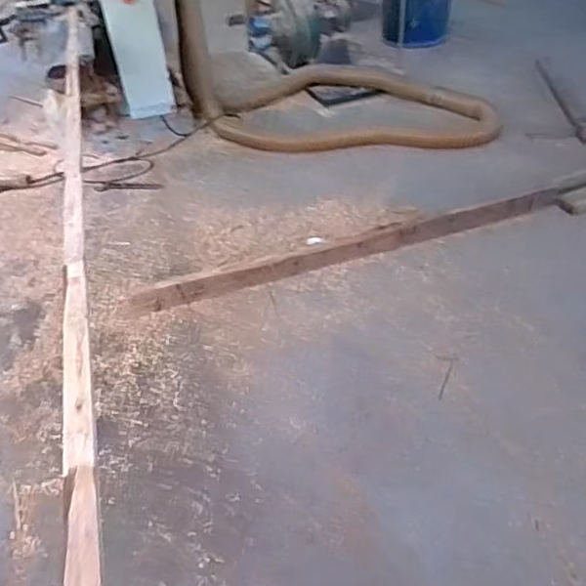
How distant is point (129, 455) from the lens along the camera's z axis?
172.4 centimetres

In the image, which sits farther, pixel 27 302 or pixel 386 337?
pixel 27 302

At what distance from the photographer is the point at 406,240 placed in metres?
2.60

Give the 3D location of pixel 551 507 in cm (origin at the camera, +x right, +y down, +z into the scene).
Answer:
(70.3, 58.3, 150.2)

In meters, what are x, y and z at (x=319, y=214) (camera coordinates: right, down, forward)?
(0.138, -0.403, 2.834)

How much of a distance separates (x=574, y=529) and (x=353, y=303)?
1145mm

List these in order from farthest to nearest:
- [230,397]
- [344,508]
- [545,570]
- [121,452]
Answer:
[230,397] → [121,452] → [344,508] → [545,570]

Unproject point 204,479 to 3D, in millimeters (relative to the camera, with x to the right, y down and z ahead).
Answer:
(-262, 552, 1640)

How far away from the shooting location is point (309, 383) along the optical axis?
6.390 ft

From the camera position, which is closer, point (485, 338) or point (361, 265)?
point (485, 338)

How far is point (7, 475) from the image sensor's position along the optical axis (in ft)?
5.60

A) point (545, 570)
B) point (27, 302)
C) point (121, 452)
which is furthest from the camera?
point (27, 302)

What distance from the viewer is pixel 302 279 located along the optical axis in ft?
7.87

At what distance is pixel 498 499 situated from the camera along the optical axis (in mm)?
1552

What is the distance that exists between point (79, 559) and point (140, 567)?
35.79 inches

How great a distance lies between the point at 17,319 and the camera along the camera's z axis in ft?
7.48

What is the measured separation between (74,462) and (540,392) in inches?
60.24

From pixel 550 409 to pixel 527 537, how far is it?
0.46 meters

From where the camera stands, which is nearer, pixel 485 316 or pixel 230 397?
pixel 230 397

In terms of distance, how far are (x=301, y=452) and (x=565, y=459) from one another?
2.575ft

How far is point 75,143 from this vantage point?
1500 millimetres

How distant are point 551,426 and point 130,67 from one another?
236.1 centimetres

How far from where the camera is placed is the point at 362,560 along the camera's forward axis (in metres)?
1.42
